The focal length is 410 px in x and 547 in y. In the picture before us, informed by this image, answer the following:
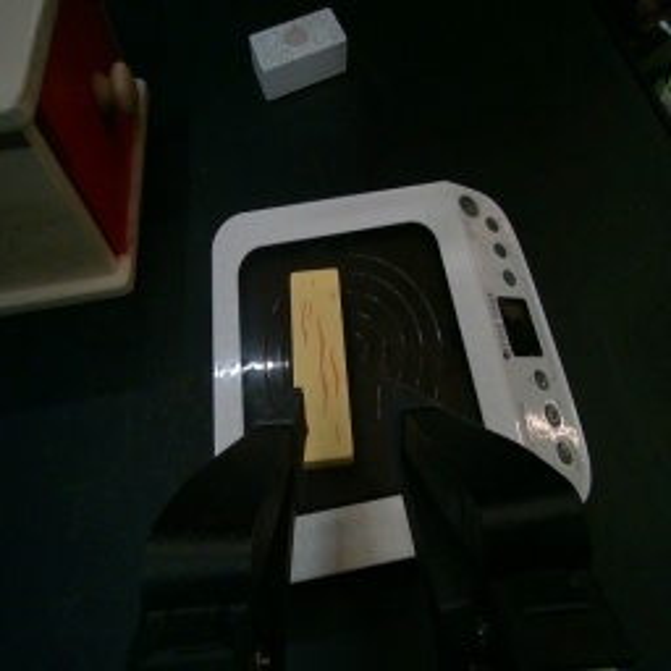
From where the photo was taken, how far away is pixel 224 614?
0.07 m

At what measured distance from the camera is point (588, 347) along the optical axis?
231 millimetres

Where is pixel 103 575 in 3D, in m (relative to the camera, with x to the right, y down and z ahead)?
(-0.111, 0.085, 0.194)

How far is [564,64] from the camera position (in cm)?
31.7

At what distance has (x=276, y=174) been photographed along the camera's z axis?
0.922 feet

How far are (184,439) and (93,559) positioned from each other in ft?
0.19

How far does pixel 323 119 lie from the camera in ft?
0.98

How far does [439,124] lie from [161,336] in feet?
0.71

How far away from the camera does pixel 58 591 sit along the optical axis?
0.631 ft

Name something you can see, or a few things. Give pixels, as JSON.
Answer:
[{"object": "scale", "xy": [512, 315]}]

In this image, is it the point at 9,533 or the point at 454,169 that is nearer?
the point at 9,533

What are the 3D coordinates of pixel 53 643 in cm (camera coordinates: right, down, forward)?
(-12.9, 10.4, 18.5)

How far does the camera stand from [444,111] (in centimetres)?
30.0

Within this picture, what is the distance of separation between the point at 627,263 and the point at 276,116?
246mm

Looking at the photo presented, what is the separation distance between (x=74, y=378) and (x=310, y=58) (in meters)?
0.23

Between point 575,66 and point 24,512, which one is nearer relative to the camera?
point 24,512

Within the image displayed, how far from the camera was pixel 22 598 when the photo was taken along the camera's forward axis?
0.629ft

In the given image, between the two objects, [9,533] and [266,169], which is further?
[266,169]
